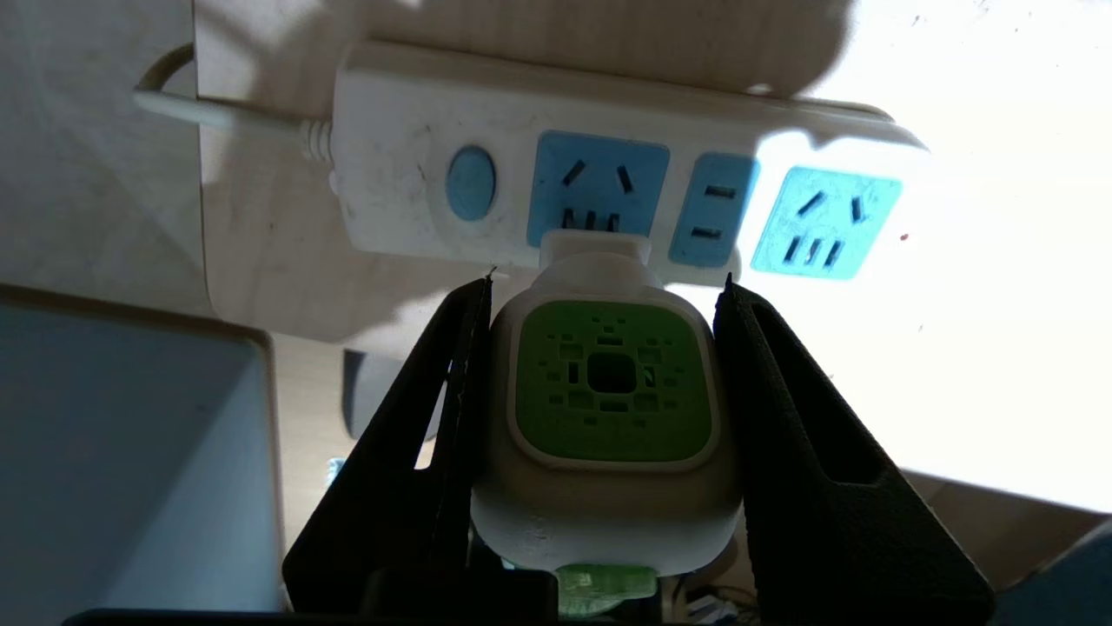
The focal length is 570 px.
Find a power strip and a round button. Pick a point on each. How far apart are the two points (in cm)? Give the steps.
Power strip: at (400, 156), depth ≈ 14.4 cm
Round button: at (472, 182), depth ≈ 14.4 cm
Difference in the image plane ≈ 2.0 cm
Depth difference = 14.4 − 14.4 = 0.0 cm
Straight-line distance = √(difference in the image plane² + depth difference²) = √(2.0² + 0.0²) = 2.0 cm
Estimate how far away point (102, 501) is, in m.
0.855
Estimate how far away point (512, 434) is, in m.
0.092
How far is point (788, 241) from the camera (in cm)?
15.6
